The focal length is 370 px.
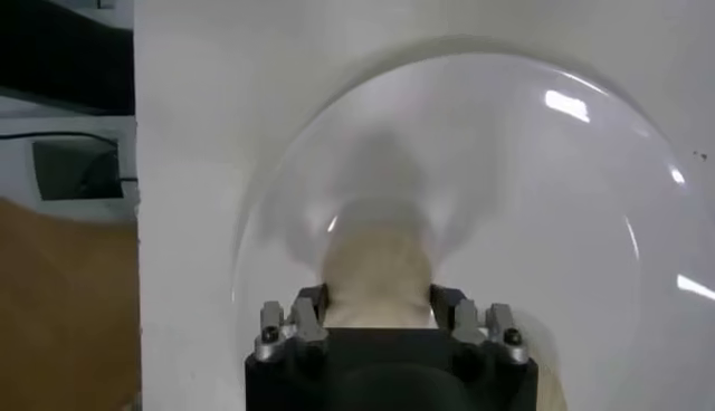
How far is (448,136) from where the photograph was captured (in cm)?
24.4

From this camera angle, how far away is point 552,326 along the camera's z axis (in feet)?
0.83

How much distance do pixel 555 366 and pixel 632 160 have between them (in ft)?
0.49

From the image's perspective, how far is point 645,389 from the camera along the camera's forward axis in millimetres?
249

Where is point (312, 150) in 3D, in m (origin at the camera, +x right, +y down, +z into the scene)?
(-0.031, -0.035, 0.229)

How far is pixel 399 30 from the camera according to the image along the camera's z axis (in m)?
0.25

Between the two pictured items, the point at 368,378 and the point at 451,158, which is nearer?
the point at 368,378

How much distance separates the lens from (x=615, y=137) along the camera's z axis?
23.7cm

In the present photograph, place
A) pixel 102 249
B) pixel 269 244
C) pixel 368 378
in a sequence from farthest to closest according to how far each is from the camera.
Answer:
pixel 102 249, pixel 269 244, pixel 368 378

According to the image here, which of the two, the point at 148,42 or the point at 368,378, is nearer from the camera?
the point at 368,378

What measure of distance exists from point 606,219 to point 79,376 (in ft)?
4.42

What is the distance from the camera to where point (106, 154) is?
2.400 feet

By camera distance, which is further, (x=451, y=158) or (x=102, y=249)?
(x=102, y=249)

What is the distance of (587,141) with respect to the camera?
0.796ft

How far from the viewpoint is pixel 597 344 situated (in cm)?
25.4

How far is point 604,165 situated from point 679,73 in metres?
0.09

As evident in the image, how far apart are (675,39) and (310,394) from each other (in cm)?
33.1

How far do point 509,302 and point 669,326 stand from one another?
0.11 m

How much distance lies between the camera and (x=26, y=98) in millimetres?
591

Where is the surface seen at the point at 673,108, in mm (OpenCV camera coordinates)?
(223, -70, 259)

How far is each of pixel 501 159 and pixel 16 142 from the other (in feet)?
3.00

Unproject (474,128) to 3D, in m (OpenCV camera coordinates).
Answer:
(0.075, -0.052, 0.244)

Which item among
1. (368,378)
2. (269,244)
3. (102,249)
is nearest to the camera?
(368,378)
